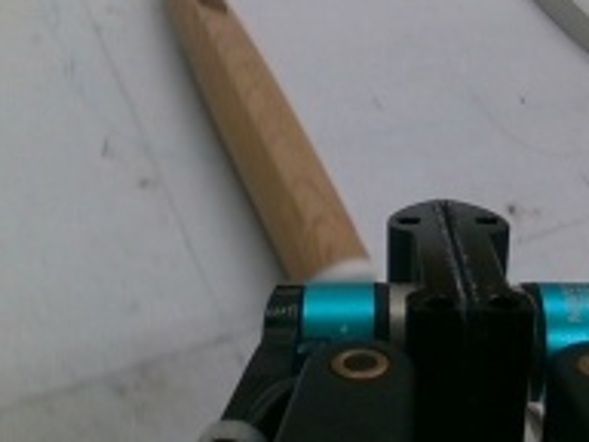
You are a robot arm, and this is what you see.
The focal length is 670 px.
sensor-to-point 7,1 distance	8.0 inches.
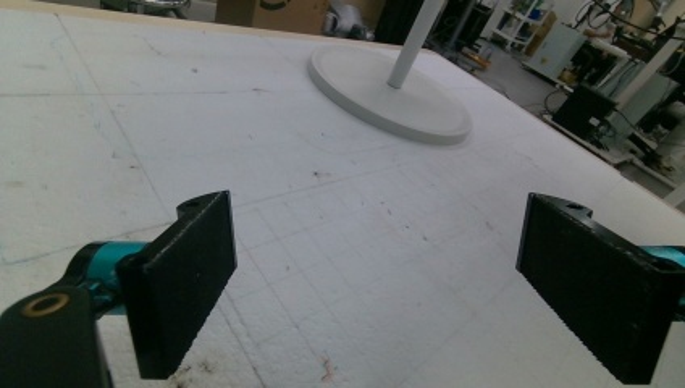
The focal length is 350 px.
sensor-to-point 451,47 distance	136.1 inches.
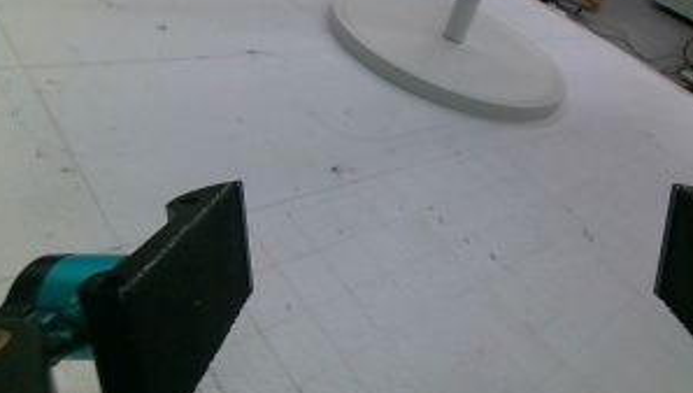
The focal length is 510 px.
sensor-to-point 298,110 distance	11.6 inches.
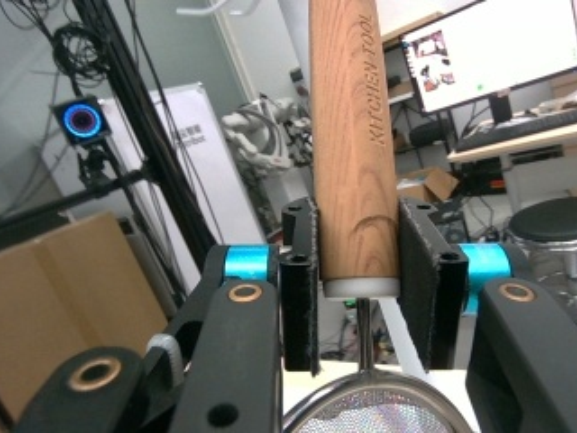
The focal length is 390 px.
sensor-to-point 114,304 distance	79.6 inches.
